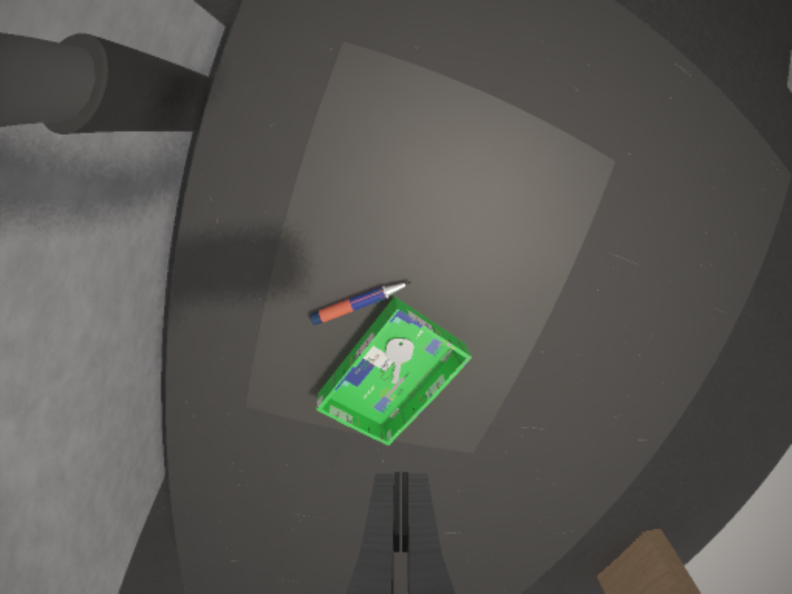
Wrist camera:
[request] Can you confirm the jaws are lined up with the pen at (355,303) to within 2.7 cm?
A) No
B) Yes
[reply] A
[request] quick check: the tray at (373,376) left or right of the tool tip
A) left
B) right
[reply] A
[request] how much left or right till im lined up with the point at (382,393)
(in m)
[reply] 0.017 m left
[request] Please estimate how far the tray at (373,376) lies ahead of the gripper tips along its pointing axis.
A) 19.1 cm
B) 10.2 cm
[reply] A
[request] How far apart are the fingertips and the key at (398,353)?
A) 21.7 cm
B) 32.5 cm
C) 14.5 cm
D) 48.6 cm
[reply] A
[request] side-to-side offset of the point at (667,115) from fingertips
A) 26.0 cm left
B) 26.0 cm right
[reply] B
